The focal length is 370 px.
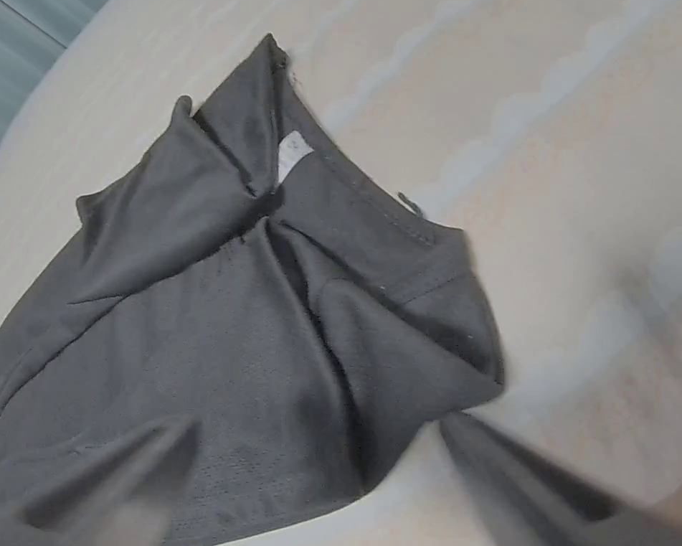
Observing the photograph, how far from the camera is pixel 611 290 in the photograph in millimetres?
99

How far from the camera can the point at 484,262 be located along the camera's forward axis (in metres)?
0.122

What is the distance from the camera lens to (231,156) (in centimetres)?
19.8

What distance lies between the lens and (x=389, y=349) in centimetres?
12.1

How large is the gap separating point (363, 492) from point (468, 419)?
43mm

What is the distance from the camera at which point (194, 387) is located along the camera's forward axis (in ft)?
0.506

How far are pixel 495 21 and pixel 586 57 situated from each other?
0.049 meters

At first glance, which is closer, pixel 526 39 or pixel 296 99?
pixel 526 39

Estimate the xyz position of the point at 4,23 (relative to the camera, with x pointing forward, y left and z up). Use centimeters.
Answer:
(91.6, 133.5, 96.3)

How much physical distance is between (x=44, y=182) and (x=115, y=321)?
0.378m

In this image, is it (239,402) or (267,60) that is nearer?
(239,402)

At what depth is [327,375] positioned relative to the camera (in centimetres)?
12.5

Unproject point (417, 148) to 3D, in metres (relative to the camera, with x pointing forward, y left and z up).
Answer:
(0.149, -0.032, 0.051)

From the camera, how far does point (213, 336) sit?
15.8 cm

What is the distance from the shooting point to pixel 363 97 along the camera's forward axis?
0.565ft

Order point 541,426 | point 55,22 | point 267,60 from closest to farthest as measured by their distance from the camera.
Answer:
1. point 541,426
2. point 267,60
3. point 55,22

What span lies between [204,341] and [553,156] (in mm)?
160

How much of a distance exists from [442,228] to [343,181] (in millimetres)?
51

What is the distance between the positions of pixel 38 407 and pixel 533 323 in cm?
32.1

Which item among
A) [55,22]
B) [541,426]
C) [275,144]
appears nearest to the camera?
[541,426]

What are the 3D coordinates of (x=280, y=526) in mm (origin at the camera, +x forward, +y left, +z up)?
(122, 20, -93)

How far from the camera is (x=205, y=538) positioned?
0.130 meters

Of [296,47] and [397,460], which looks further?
[296,47]
